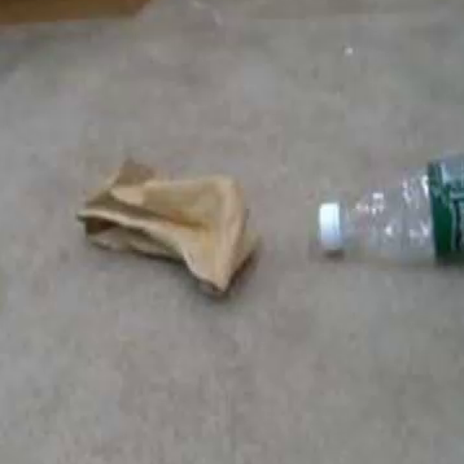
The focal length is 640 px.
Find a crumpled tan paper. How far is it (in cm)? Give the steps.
Pixel: (170, 223)
Endpoints: (101, 186), (255, 248)
Apparent size = √((255 - 101)² + (248 - 186)²) = 166 px
True size ≈ 15.5 cm
Depth = focal length · true size / apparent size = 640 · 15.5 / 166 = 59.8 cm
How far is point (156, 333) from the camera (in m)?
0.532
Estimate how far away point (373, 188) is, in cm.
63.5
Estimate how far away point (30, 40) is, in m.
1.144
